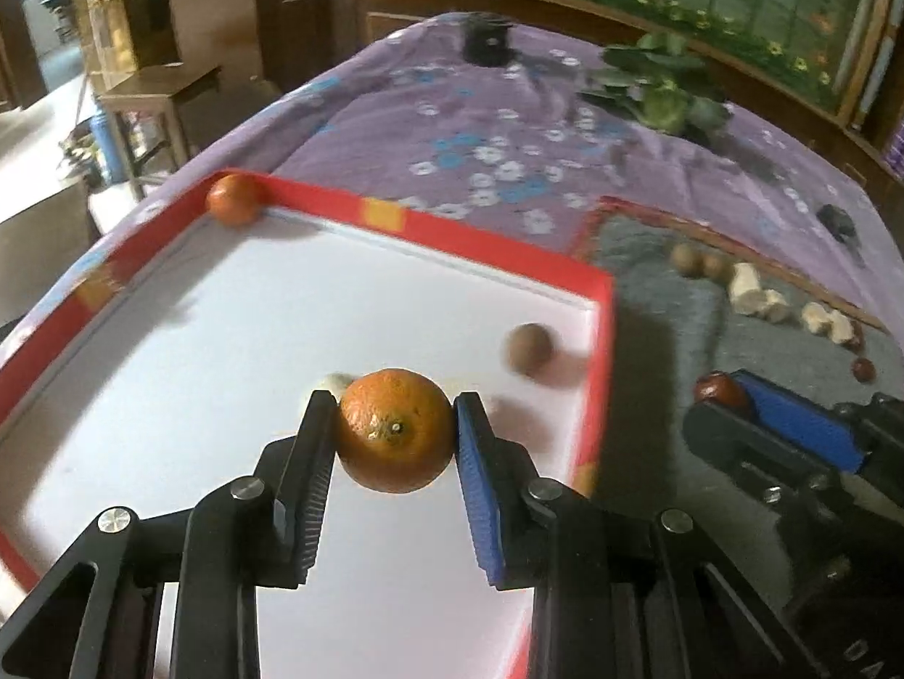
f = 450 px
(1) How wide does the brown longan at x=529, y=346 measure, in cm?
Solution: 2.6 centimeters.
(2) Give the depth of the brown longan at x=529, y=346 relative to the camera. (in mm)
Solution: 193 millimeters.
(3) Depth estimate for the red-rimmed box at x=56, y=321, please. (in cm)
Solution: 19.1 centimeters.
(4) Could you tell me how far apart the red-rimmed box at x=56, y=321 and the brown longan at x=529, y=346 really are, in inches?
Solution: 9.5 inches.
